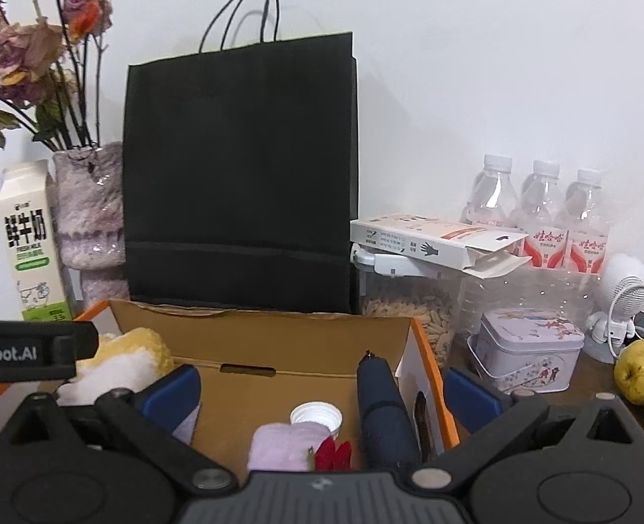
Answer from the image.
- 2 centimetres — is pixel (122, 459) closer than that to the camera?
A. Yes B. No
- B
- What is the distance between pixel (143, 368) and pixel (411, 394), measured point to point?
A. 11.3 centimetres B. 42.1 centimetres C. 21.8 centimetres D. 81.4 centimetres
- C
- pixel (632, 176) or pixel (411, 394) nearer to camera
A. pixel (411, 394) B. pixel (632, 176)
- A
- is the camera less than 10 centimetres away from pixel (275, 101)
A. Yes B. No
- B
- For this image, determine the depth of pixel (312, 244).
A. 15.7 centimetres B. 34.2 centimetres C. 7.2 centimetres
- B
